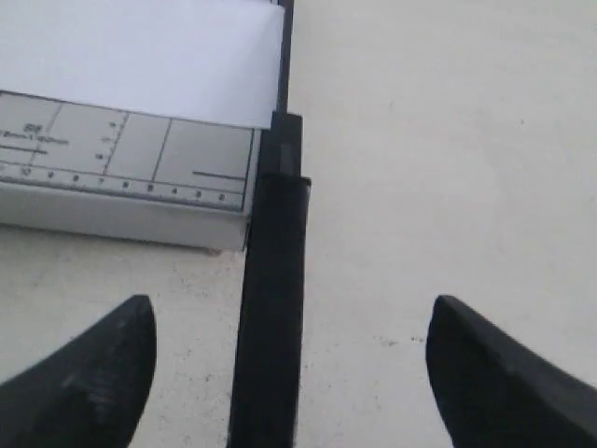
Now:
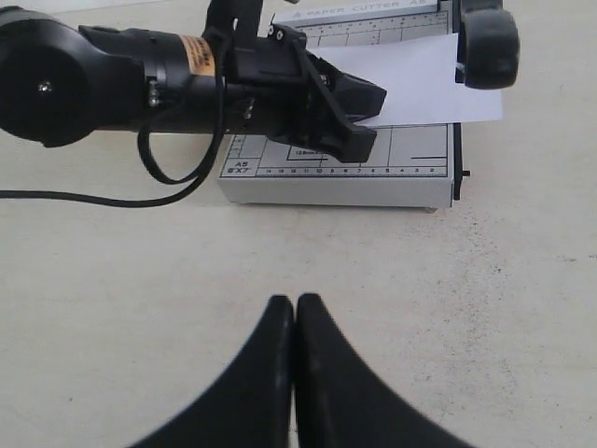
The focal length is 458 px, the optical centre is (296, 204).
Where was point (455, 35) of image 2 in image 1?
[280, 8]
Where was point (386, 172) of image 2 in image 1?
[148, 190]
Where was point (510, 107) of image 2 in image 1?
[332, 120]
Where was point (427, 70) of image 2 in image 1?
[234, 44]
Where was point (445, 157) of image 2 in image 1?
[243, 179]
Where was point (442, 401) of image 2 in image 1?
out of view
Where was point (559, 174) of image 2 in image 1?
[380, 217]
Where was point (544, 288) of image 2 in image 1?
[353, 389]
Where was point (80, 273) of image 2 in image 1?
out of view
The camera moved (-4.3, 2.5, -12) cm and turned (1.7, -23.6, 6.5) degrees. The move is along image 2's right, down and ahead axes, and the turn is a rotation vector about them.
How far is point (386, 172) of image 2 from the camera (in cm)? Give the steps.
Match in image 1: (148, 190)
Lens distortion: small
Without the rotation = (148, 190) rotated by (-1.7, 23.6, -6.5) degrees = (341, 210)
Disparity in x = 341 - 386 = -45 px
Pixels from centre = 341 - 296 = 45 px
Depth = (focal length * move right - pixels from centre * move ahead) / disparity = (458 * (-4.3) - 45 * (-12)) / (-45) = (-1969.4 - (-540)) / (-45) = -1429.4 / (-45) = 31.8 cm
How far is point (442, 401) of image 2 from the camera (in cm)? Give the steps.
Match in image 1: out of view, so can't triangulate
Depth by eye: about 26.4 cm
